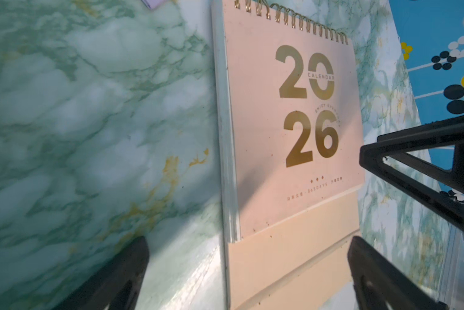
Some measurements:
The side of the gripper that the central peach-beige spiral-bound calendar is on is the right.
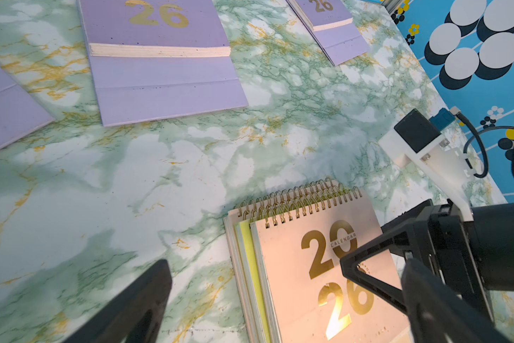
The side of the gripper that the beige calendar is on is the right.
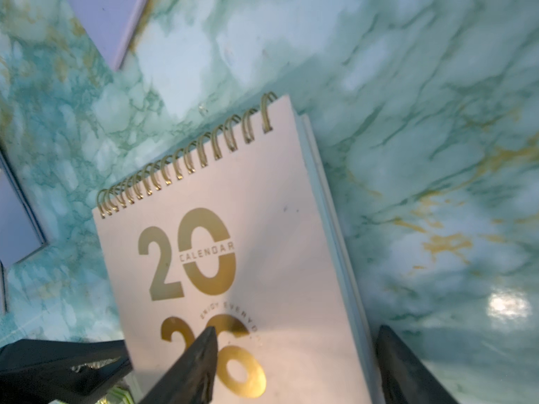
The side of the gripper that the beige calendar is on is the left.
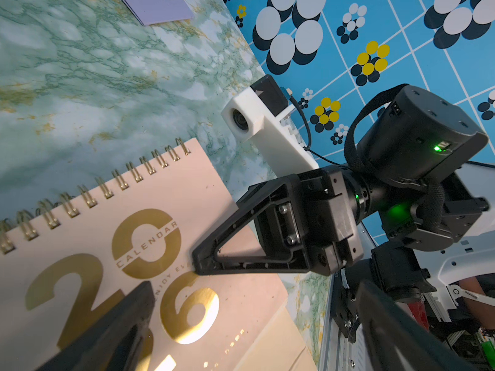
The side of the gripper that the beige calendar is on is the left.
